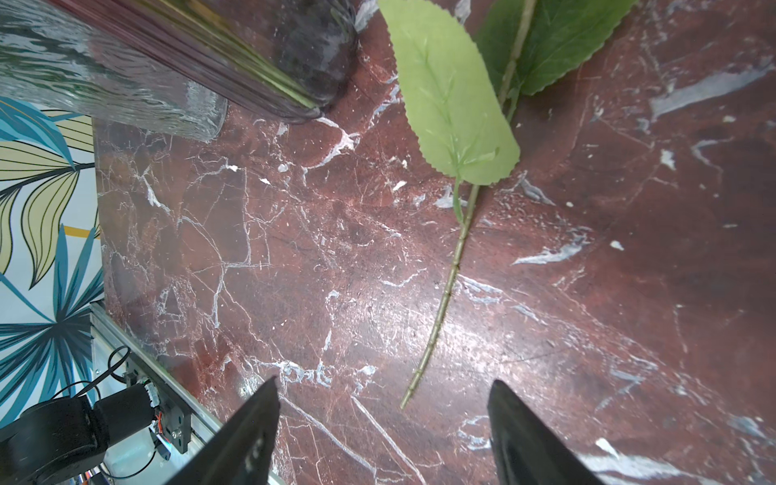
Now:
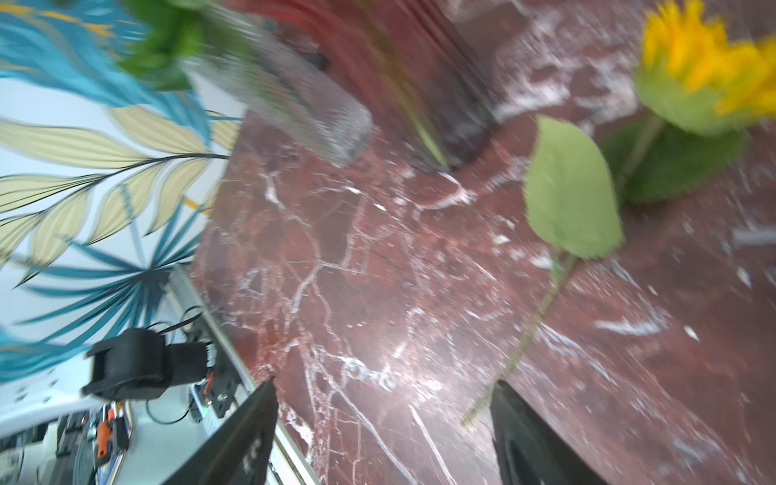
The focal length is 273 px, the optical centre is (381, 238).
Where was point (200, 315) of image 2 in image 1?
[128, 355]
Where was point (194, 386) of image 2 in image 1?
[149, 427]
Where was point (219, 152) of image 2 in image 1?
[83, 160]
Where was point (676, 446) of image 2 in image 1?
[613, 374]
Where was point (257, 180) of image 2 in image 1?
[133, 183]
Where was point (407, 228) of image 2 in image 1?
[299, 199]
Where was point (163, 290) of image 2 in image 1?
[89, 336]
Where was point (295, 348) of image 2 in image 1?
[230, 365]
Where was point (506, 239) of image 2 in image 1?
[403, 183]
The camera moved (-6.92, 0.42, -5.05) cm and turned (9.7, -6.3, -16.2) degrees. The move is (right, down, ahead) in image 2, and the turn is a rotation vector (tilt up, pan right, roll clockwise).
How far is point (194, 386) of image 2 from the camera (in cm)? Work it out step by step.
In image 1: (149, 427)
Lens distortion: small, but non-square pixels can throw off triangulation
Depth: about 50.9 cm
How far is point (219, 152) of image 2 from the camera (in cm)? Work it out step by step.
In image 1: (83, 160)
Lens distortion: small
With the camera's turn undone = (83, 160) rotated by (-9.7, 6.3, 16.2) degrees = (176, 149)
Parallax in x = 176 - 219 = -43 px
Pixels from centre = 176 - 381 = -205 px
Depth = (focal length * move right - pixels from centre * move ahead) / parallax = (273 * (-6.92) - (-205) * (-5.05)) / (-43) = (-1889.16 - 1035.25) / (-43) = -2924.41 / (-43) = 68.0 cm
